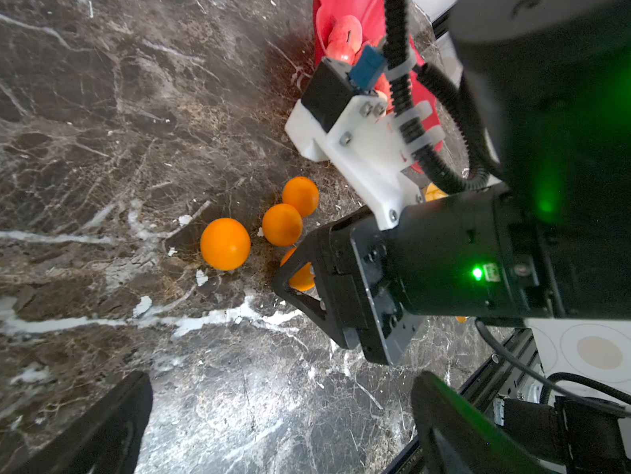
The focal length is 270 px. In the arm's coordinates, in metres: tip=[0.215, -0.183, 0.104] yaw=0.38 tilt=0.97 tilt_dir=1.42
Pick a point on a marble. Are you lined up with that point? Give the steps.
Marble: pixel (173, 172)
Going straight down, the gripper lands at: (189, 361)
Gap right in the picture ~ -0.025 m
Gap up in the picture ~ 0.118 m
Picture right, in the arm's axes = (cos(yaw), sin(yaw)) = (cos(0.38), sin(0.38)) = (0.929, 0.371)
Picture up, in the arm's axes = (-sin(yaw), cos(yaw)) = (-0.371, 0.929)
Move = gap right * picture right + gap up * picture up = -0.025 * (0.929, 0.371) + 0.118 * (-0.371, 0.929) = (-0.067, 0.100) m
Target = tip + move = (0.215, -0.183) + (-0.067, 0.100) = (0.148, -0.083) m
Length of the move = sqrt((-0.067)**2 + 0.100**2) = 0.120 m
Lined up (within 0.02 m)? 0.120 >= 0.02, so no
